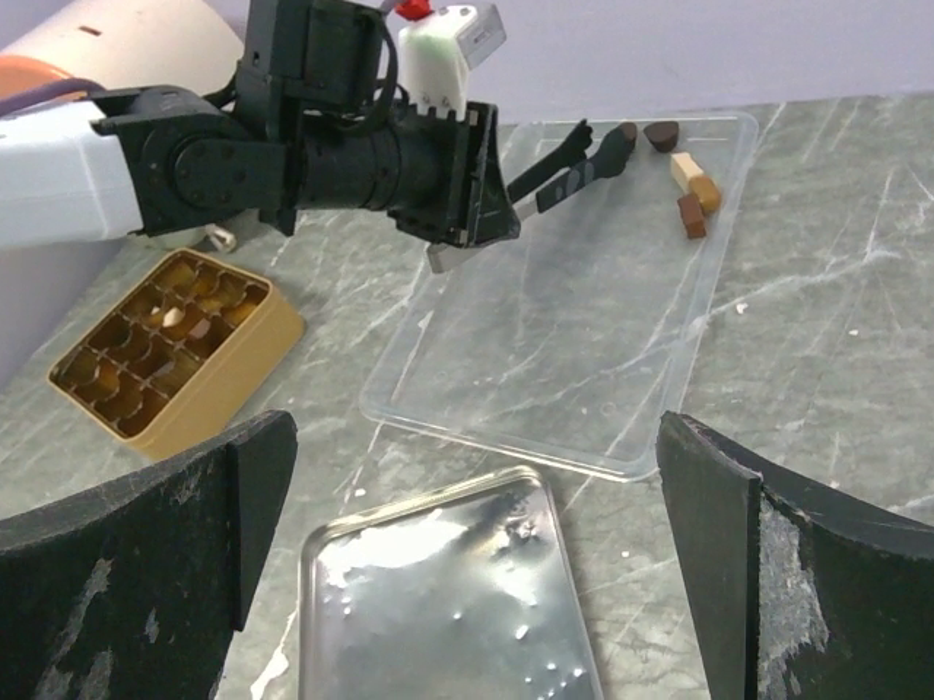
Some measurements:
Prompt: how far is the silver metal tray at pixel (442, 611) in front of gripper along the direction its pointing
A: 0.169 m B: 0.315 m C: 0.090 m D: 0.048 m
Response: D

Prompt: Determine the left-right offset of the silver metal tray from the fingertips.
A: 0.030 m right B: 0.030 m left
Response: B

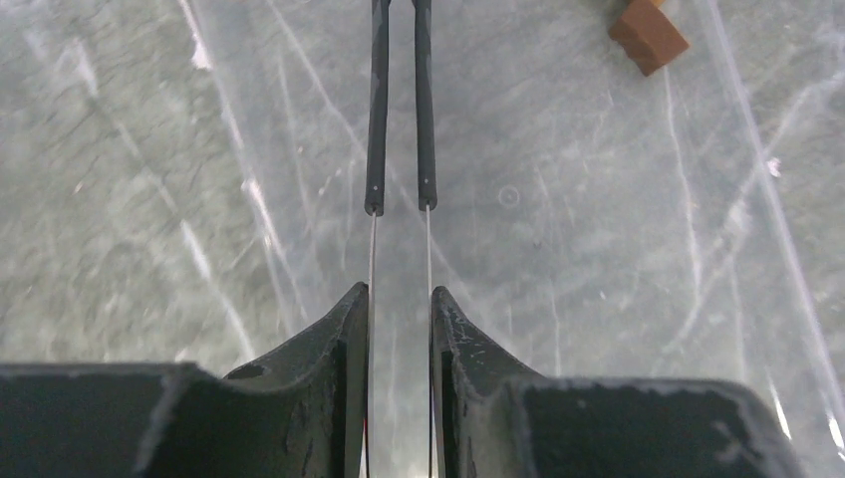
Prompt: how far is the chocolate at pixel (653, 42) in front of gripper along the direction its pointing
A: 0.209 m B: 0.345 m C: 0.127 m D: 0.571 m
Response: C

Prompt: Determine the left-right offset of the chocolate at pixel (653, 42) from the fingertips.
A: 0.118 m right B: 0.118 m left
Response: A

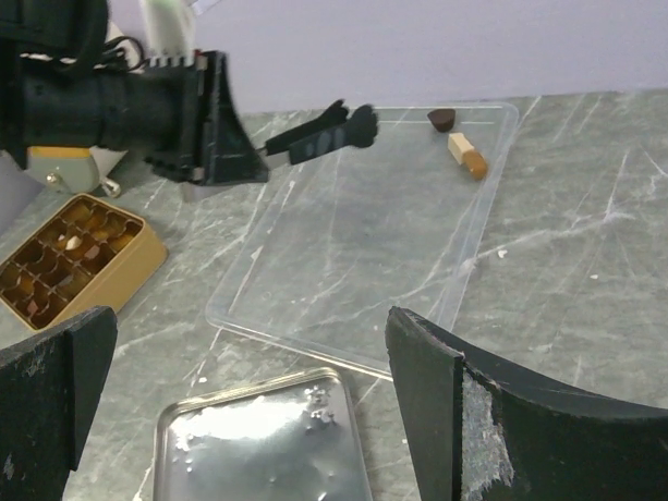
Prompt: how far is the metal tray at pixel (260, 462) in front of gripper along the direction its pointing
A: 0.180 m B: 0.090 m C: 0.360 m D: 0.045 m
Response: D

